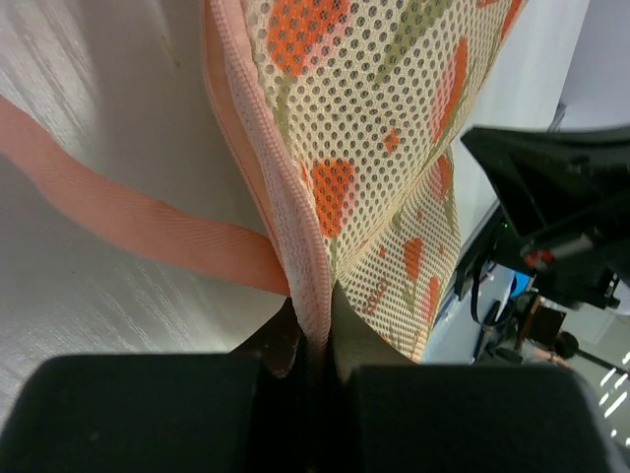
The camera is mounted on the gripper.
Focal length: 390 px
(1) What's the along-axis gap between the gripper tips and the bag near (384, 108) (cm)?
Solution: approximately 3.9cm
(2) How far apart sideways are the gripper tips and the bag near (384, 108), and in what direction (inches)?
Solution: right 0.9in
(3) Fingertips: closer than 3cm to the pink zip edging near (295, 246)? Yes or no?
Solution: no
